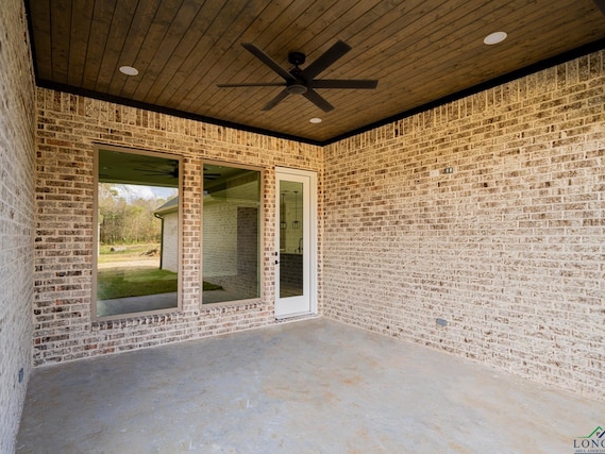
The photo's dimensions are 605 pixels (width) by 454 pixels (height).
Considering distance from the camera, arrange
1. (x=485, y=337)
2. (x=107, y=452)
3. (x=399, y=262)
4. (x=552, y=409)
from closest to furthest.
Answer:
1. (x=107, y=452)
2. (x=552, y=409)
3. (x=485, y=337)
4. (x=399, y=262)

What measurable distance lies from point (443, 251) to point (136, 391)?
3764 mm

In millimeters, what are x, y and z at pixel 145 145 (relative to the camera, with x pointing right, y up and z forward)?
(-2122, 1104, 4564)

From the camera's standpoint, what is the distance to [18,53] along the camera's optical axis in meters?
2.28

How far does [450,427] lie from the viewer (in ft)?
8.53

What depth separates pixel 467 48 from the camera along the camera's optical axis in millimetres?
3205

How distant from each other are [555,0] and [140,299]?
5.30 meters

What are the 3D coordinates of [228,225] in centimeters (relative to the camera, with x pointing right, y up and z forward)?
(-118, 2, 534)

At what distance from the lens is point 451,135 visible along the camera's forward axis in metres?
4.28

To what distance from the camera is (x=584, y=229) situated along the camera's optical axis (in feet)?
10.4

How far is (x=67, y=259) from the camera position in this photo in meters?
3.99

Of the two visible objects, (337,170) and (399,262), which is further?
(337,170)

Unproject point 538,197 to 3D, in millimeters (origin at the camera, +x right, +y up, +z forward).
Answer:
(2430, 307, 3467)

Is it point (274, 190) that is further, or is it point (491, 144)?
point (274, 190)

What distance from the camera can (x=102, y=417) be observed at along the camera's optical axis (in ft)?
9.01

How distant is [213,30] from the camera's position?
295cm

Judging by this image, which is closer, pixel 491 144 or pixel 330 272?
pixel 491 144

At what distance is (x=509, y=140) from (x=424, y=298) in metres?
2.16

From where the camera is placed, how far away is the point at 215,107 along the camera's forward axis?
468cm

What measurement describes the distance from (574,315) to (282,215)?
13.6ft

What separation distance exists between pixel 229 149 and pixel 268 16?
2.70 m

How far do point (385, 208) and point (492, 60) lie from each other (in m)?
2.31

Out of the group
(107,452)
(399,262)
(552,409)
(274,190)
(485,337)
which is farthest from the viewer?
(274,190)
